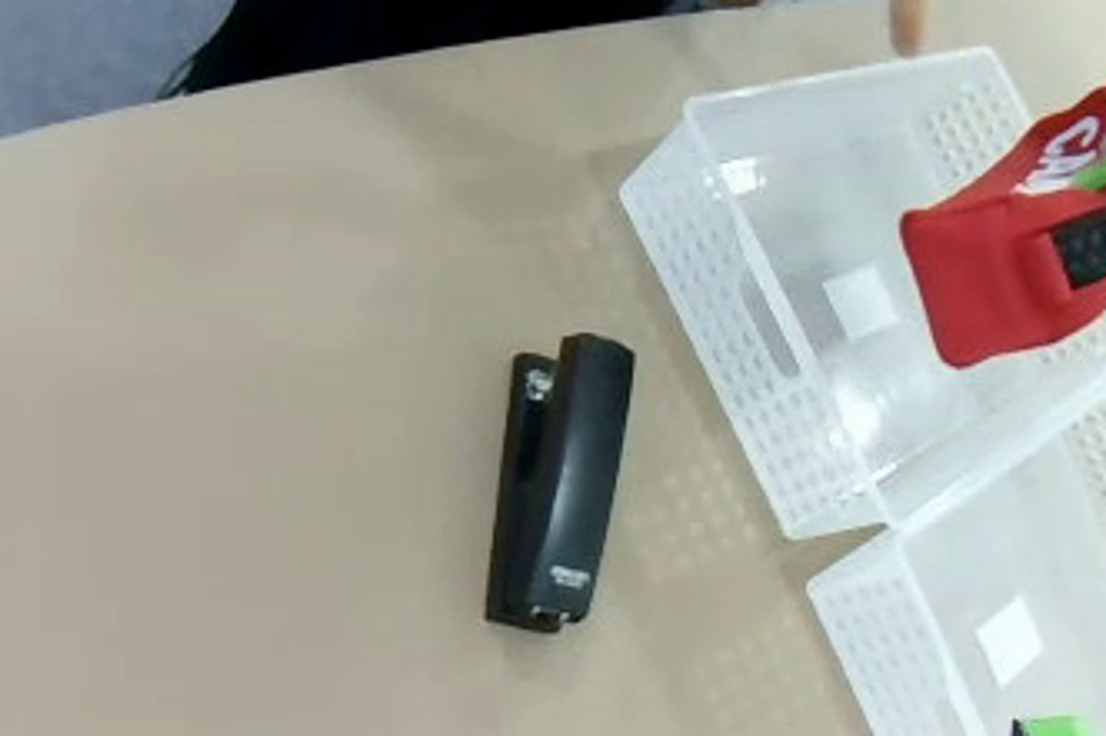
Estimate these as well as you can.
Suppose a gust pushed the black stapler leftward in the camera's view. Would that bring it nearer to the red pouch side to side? no
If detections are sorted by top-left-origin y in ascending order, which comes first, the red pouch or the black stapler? the red pouch
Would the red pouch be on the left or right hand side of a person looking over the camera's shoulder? right
